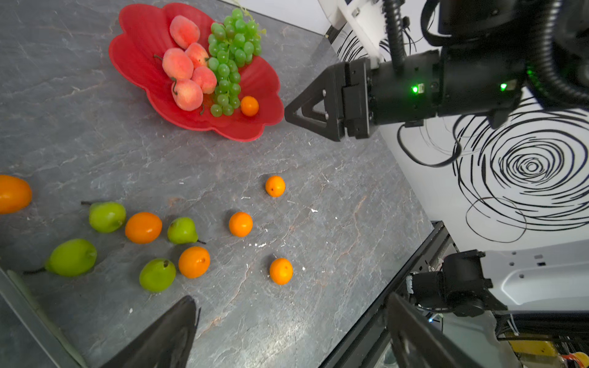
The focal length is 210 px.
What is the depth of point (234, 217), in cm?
28.1
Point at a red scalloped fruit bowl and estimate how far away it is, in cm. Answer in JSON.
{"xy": [144, 40], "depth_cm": 30.8}
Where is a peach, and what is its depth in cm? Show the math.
Position in the image: (185, 31)
Edge pixels: (174, 41), (193, 22)
Span in the image = sqrt((193 - 174)**2 + (41 - 22)**2) = 27 px
Actual span ~ 4.2 cm
Depth = focal length * actual span / span in the image = 210 * 4.2 / 27 = 32.7 cm
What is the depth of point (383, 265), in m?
0.43
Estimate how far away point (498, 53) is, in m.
0.15
